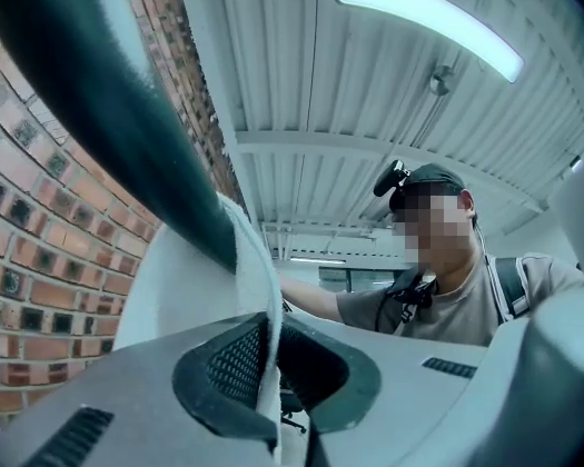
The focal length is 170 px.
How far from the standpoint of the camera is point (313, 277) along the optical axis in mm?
4333

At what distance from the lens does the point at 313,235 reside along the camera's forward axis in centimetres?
300.2

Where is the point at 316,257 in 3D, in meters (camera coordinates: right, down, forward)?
(0.611, 0.593, 4.171)

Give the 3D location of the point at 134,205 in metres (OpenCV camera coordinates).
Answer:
(-0.456, -0.083, 0.363)

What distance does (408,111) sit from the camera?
112.1 centimetres

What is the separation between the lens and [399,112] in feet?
3.763

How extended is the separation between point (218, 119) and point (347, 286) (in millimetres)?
4721

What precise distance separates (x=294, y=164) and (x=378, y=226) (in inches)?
65.08

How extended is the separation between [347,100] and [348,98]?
2.1 centimetres

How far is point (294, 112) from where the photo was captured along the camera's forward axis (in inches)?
49.13

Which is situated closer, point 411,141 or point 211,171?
point 211,171

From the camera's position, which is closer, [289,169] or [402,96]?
[402,96]

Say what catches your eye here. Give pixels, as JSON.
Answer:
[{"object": "cloth", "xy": [182, 284]}, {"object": "rail", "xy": [105, 95]}]

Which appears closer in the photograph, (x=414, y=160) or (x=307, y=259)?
(x=414, y=160)

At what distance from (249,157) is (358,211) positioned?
1.823 metres

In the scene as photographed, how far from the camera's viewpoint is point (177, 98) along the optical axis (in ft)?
1.487

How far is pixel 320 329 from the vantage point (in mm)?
83

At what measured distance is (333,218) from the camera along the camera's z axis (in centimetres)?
285.0
